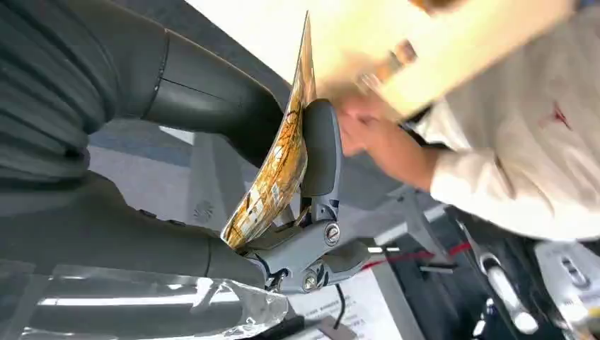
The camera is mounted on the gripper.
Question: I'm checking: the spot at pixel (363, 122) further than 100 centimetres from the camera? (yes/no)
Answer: no

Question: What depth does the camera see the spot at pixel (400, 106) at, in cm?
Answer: Depth: 54.2 centimetres.

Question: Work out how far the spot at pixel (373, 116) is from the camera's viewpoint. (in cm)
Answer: Depth: 45.8 centimetres.

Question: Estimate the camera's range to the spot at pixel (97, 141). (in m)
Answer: Roughly 1.323 metres from the viewpoint.

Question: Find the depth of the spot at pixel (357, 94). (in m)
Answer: 0.462 metres.

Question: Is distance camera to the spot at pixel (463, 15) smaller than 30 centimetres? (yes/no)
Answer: no

